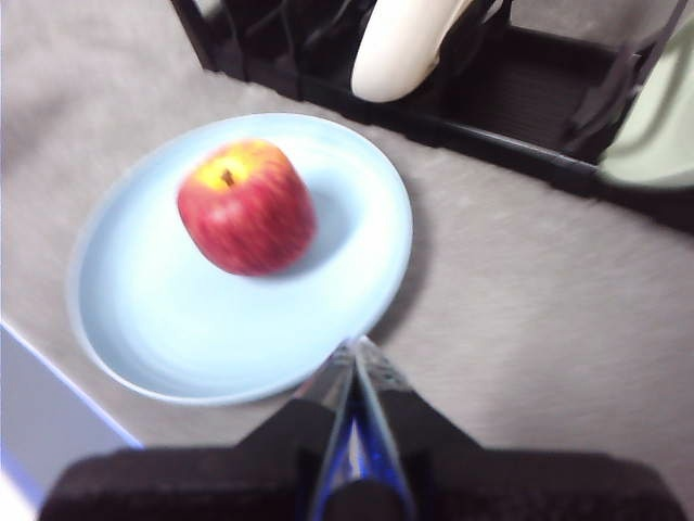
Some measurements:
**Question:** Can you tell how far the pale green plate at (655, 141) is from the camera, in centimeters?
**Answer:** approx. 28.2 cm

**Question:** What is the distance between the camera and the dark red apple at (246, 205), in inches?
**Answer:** approx. 9.4 in

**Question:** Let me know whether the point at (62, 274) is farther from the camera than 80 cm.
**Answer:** nope

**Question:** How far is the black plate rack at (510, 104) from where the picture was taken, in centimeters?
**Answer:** approx. 33.6 cm

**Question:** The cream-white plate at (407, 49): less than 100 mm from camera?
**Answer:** nope

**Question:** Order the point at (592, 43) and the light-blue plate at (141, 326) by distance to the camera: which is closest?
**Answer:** the light-blue plate at (141, 326)

